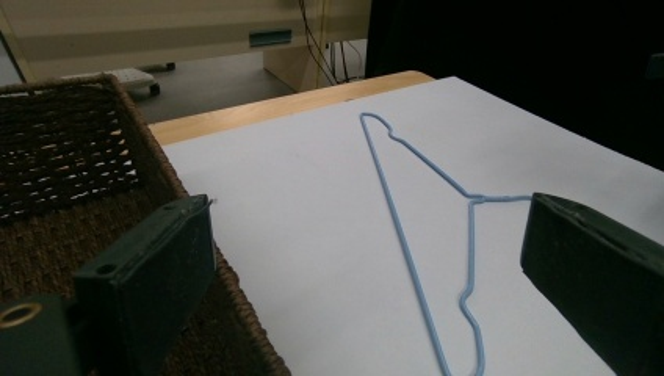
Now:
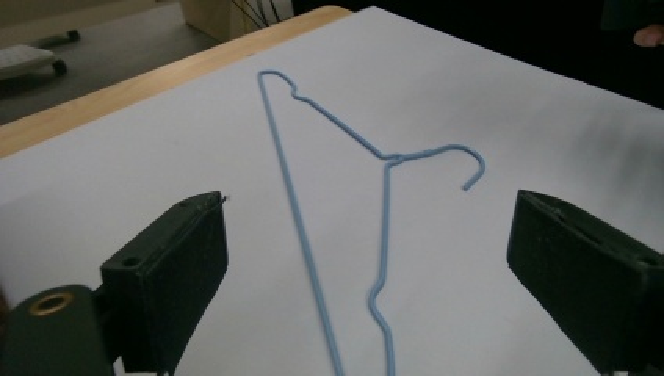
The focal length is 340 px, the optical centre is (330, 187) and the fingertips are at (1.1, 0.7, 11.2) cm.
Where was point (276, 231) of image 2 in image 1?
[381, 236]
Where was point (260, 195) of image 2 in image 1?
[367, 207]
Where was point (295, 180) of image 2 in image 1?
[394, 201]
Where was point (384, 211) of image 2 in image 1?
[470, 237]
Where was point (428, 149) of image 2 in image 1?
[506, 196]
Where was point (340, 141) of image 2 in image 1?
[431, 177]
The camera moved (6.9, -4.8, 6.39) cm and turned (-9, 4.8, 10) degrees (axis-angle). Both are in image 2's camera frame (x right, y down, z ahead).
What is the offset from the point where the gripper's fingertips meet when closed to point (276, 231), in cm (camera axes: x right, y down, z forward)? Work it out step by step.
Same point in image 1: (381, 236)
Lens distortion: small
Without the rotation = (381, 236) rotated by (9, -4.8, -10) degrees = (355, 175)
Disparity in x = 355 - 276 = 79 px
Pixels from centre = 355 - 330 = 25 px
Depth = (focal length * move right - pixels from centre * move ahead) / disparity = (340 * 6.9 - 25 * 6.39) / 79 = (2346 - 159.75) / 79 = 2186.25 / 79 = 27.7 cm
Right of the camera = (x - centre x) * depth / focal length = (276 - 330) * 27.7 / 340 = -4.4 cm
Down from the camera = (y - centre y) * depth / focal length = (231 - 187) * 27.7 / 340 = 3.6 cm
From the fingertips = (right, down, depth) - fingertips = (-4.4, 3.6, 27.7) - (1.1, 0.7, 11.2) = (-5.5, 2.9, 16.5) cm
Would closing now pinch that exact spot? no
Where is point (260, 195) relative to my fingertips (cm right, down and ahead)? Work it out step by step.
Same point in image 1: (367, 207)
Lens distortion: small
Without the rotation = (367, 207) rotated by (9, -4.8, -10) degrees = (337, 149)
Disparity in x = 337 - 260 = 77 px
Pixels from centre = 337 - 330 = 7 px
Depth = (focal length * move right - pixels from centre * move ahead) / disparity = (340 * 6.9 - 7 * 6.39) / 77 = (2346 - 44.73) / 77 = 2301.27 / 77 = 29.9 cm
Right of the camera = (x - centre x) * depth / focal length = (260 - 330) * 29.9 / 340 = -6.2 cm
Down from the camera = (y - centre y) * depth / focal length = (195 - 187) * 29.9 / 340 = 0.7 cm
From the fingertips = (right, down, depth) - fingertips = (-6.2, 0.7, 29.9) - (1.1, 0.7, 11.2) = (-7.3, 0.0, 18.7) cm
Would closing now pinch that exact spot? no
